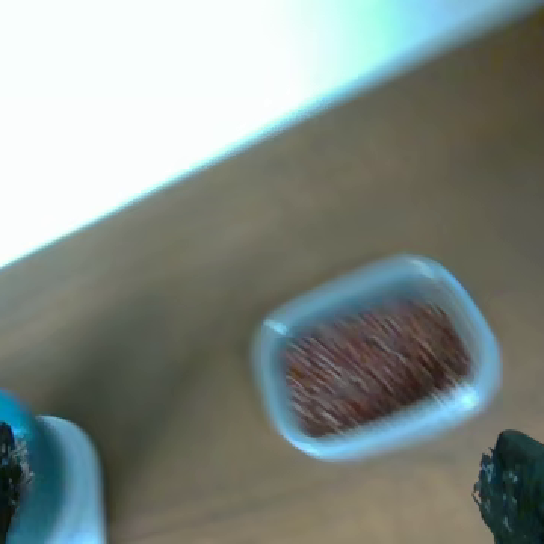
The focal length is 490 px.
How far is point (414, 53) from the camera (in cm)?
57.3
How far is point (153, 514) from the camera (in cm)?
42.9
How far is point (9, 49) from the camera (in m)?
0.464
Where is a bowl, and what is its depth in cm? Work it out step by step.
Pixel: (404, 277)
Endpoints: (267, 410), (481, 314)
Size in pixels = √((481 - 267)² + (410 - 314)²) = 235 px
Actual size ≈ 16.4 cm
Depth = focal length × actual size / size in pixels = 490 × 16.4 / 235 = 34.2 cm
